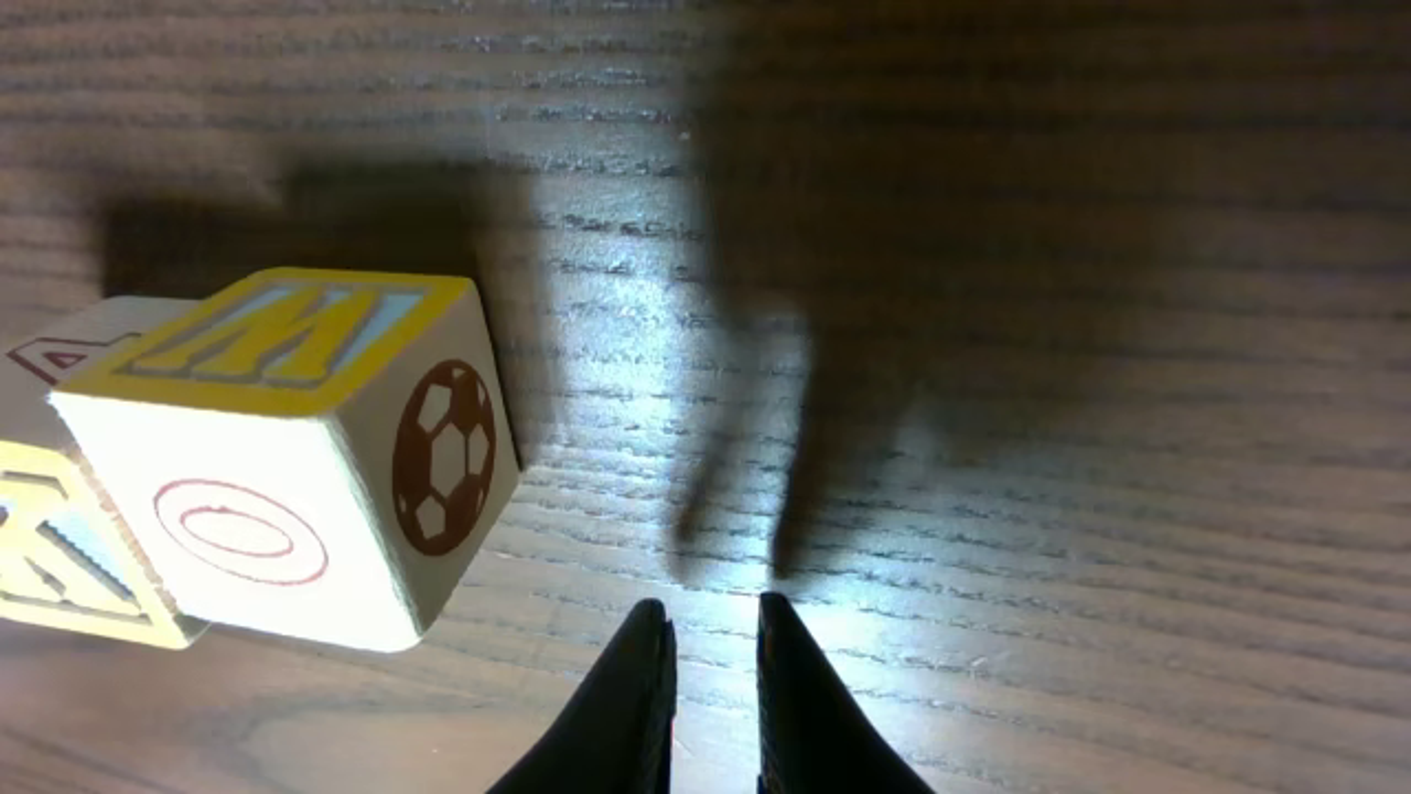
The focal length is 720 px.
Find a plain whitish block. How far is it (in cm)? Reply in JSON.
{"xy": [292, 428], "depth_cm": 6.2}
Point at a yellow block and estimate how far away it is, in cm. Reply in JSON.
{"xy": [276, 349], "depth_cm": 7.0}
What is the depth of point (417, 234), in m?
0.081
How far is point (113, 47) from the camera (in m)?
0.076
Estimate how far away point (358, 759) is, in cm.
15.4
